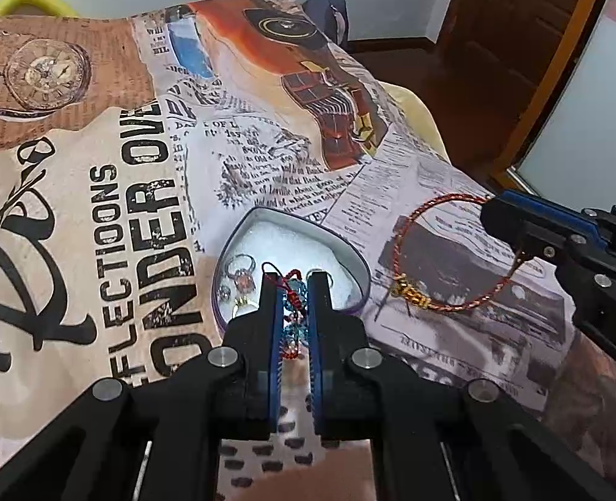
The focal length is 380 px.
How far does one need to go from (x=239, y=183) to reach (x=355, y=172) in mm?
119

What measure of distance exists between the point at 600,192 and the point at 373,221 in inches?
42.87

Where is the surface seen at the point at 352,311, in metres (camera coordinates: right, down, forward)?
(0.027, 0.038, 0.232)

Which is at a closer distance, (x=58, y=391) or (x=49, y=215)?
(x=58, y=391)

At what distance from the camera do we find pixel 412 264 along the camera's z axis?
0.938 feet

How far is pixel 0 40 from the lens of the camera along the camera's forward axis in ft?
1.088

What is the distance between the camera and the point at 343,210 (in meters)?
0.313

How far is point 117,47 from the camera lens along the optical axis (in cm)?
50.1

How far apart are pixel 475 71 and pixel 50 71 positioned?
202.9 centimetres

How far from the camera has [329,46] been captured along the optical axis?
59.4 centimetres

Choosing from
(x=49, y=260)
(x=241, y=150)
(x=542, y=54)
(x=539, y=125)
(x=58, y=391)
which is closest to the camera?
(x=58, y=391)

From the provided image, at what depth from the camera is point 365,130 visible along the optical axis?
1.393 feet

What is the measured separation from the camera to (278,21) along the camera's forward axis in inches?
23.47

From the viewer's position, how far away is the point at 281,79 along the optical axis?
0.514 m

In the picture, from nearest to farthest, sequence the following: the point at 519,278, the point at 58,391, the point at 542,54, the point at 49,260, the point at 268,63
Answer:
the point at 58,391
the point at 49,260
the point at 519,278
the point at 268,63
the point at 542,54

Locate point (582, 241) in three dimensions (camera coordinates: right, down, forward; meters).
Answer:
(0.106, 0.001, 0.117)

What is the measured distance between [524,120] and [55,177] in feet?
4.284

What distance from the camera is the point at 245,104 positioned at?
43.0 centimetres

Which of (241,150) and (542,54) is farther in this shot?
(542,54)

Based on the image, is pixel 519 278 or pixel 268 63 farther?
pixel 268 63

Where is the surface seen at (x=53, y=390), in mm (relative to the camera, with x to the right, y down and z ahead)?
(-147, 90, 174)

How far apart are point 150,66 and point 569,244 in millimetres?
569

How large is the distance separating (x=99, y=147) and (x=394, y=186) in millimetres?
270
